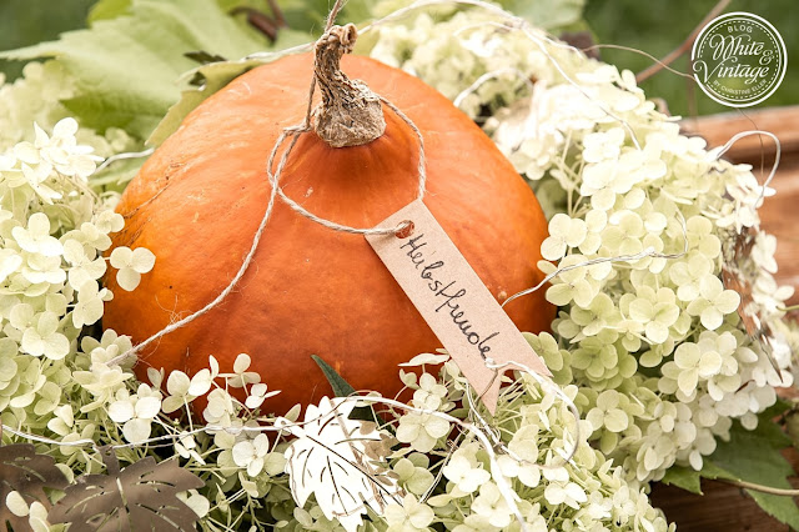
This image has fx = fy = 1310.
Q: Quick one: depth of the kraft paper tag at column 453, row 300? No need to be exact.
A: roughly 0.47 meters
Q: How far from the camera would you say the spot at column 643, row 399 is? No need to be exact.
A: roughly 0.49 meters
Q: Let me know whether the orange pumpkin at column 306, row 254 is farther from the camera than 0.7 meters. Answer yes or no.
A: no
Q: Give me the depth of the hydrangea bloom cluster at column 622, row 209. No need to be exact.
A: roughly 0.49 meters
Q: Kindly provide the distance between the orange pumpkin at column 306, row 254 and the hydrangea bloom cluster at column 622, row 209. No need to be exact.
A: roughly 0.12 meters
